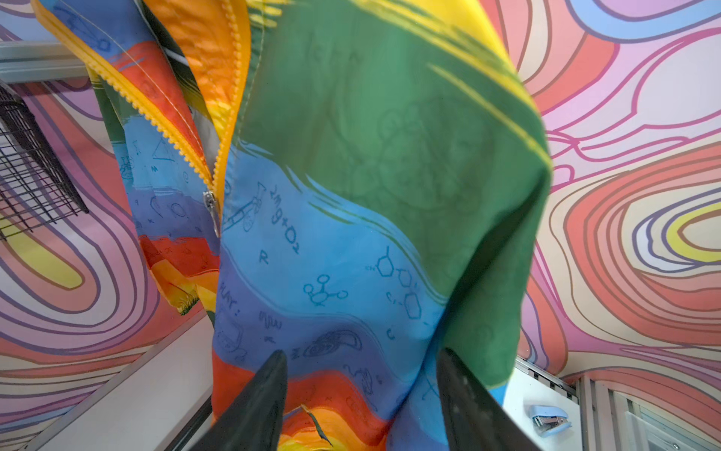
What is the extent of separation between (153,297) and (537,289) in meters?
0.725

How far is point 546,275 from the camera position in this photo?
17.82 inches

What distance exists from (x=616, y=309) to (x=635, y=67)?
13.56 inches

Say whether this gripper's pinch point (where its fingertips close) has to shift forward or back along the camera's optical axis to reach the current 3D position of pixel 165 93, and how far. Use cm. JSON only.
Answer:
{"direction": "forward", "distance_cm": 3.8}

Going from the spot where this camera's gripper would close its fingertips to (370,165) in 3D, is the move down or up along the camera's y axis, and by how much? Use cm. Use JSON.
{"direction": "up", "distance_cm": 6.8}

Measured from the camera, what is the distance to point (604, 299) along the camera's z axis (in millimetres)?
419

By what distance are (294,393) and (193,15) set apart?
186mm

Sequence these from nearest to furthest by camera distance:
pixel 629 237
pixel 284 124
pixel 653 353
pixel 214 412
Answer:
pixel 284 124
pixel 214 412
pixel 629 237
pixel 653 353

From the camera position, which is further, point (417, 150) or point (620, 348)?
point (620, 348)

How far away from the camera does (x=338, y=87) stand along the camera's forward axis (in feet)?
0.266

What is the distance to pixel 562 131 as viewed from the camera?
0.349 meters

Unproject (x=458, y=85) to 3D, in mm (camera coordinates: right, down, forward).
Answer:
(25, -34, 67)

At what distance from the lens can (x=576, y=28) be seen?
30.0 cm

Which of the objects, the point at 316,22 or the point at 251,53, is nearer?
the point at 316,22

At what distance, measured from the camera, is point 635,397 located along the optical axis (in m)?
0.475

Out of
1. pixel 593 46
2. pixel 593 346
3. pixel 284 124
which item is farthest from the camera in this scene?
pixel 593 346

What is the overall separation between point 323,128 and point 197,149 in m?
0.099

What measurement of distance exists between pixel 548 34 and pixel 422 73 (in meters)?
0.375

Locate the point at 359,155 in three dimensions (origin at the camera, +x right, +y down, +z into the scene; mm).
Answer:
(-1, -21, 84)

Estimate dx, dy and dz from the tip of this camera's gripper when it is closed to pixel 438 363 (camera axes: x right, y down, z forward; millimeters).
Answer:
(28, -2, -4)

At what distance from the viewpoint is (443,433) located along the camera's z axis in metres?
0.099

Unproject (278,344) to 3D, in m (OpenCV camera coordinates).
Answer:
(-0.043, 0.059, 0.131)

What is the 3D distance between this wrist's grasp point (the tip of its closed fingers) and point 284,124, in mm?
91

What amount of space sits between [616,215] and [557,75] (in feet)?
0.669

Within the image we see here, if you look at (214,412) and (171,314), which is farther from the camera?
(171,314)

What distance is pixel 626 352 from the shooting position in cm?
44.2

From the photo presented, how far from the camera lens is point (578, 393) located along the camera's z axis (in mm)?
503
